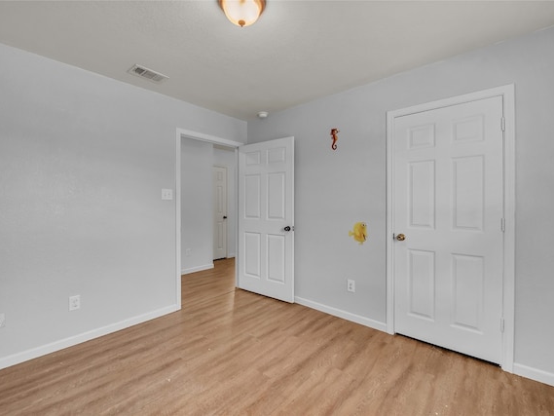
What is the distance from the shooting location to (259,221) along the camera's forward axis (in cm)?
360

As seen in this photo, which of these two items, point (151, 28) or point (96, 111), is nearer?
point (151, 28)

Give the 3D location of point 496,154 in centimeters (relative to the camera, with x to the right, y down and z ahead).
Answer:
(162, -40, 206)

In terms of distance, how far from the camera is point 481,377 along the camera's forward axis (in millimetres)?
1951

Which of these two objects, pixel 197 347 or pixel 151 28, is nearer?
pixel 151 28

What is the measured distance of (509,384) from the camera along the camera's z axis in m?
1.89

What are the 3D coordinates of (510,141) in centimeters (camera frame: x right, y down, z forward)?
(168, -48, 201)

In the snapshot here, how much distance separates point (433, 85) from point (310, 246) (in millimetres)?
1974

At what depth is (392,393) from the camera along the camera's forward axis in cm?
180

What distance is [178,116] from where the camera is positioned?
3.09m

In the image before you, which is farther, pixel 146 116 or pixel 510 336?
pixel 146 116

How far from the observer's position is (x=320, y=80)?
104 inches

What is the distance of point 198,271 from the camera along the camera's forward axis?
487 cm

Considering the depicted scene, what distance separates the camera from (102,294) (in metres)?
2.51

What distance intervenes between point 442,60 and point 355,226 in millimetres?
1612

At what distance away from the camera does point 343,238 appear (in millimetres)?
2936

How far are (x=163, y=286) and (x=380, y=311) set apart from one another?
227 cm

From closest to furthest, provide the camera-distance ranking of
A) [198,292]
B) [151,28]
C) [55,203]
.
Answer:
[151,28]
[55,203]
[198,292]

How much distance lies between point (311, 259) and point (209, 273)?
2263 mm

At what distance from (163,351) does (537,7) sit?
139 inches

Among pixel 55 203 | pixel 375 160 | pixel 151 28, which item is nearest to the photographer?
pixel 151 28

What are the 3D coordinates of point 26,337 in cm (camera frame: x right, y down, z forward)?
(-195, 101, 208)

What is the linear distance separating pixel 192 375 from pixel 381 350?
59.9 inches
